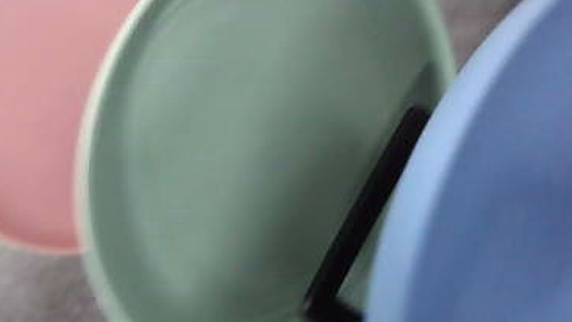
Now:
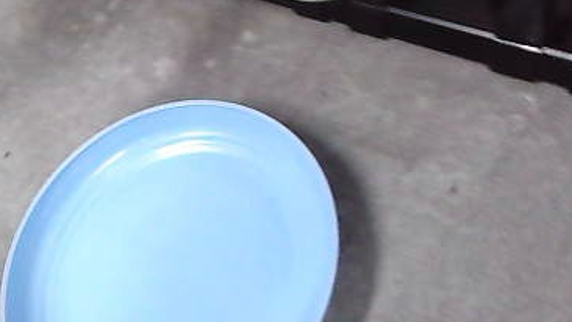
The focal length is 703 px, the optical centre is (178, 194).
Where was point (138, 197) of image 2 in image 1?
out of view
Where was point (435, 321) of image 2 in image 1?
out of view
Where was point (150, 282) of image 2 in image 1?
out of view
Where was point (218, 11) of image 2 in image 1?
hidden
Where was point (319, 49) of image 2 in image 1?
out of view
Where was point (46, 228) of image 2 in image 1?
out of view
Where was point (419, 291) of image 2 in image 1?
out of view
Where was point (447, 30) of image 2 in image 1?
out of view
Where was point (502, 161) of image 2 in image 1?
out of view
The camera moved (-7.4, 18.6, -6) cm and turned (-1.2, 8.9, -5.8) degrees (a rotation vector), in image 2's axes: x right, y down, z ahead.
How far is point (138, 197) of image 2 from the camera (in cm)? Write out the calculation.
In image 1: out of view, so can't triangulate
Estimated depth ≈ 42.5 cm
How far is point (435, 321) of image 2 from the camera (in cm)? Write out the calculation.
In image 1: out of view, so can't triangulate
Estimated depth ≈ 33.0 cm
